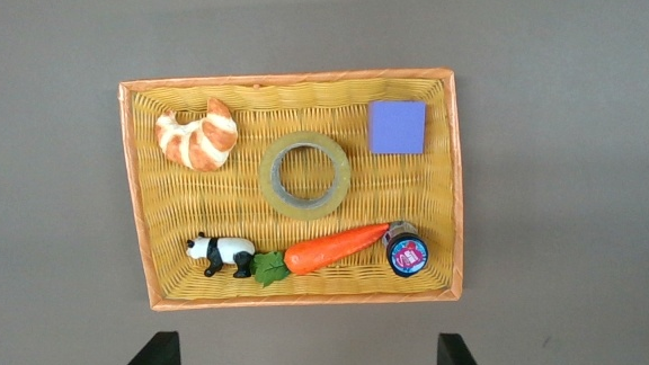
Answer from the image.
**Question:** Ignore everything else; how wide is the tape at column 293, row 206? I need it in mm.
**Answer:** About 110mm

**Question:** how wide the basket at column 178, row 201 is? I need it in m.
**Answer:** About 0.280m

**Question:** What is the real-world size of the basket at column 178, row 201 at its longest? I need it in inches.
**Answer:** About 15.7in

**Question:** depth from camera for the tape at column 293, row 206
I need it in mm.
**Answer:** About 544mm

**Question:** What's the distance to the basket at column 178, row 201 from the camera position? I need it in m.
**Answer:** About 0.584m

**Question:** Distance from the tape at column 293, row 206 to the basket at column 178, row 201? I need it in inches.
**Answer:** About 6.4in

